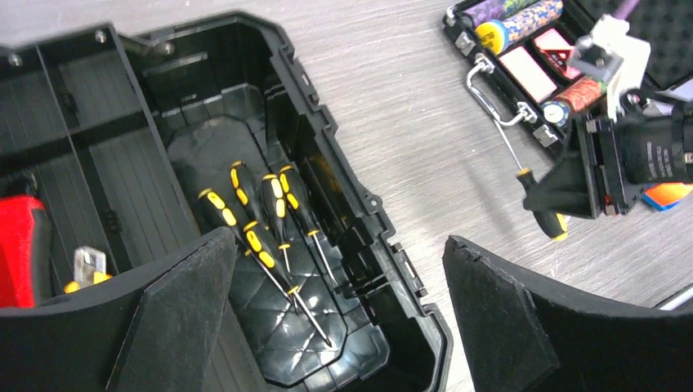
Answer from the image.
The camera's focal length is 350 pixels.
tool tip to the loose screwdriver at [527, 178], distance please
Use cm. 32.6
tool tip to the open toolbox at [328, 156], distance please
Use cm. 20.3
